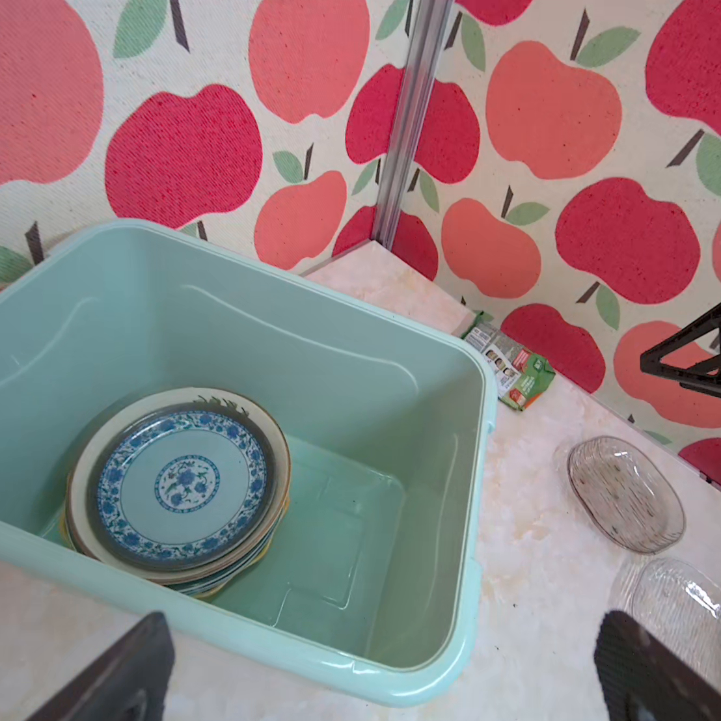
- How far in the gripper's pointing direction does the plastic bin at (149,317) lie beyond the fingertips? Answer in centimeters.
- Roughly 34.5 cm.
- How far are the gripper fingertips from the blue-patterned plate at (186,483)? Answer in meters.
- Roughly 0.351 m.
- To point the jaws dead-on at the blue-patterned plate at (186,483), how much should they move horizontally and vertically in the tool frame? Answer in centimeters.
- Left: 17.6 cm and down: 16.5 cm.
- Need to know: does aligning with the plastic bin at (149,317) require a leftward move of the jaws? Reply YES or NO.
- YES.
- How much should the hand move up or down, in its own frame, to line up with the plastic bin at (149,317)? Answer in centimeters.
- Down: 4.9 cm.
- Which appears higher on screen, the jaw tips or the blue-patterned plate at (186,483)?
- The blue-patterned plate at (186,483).
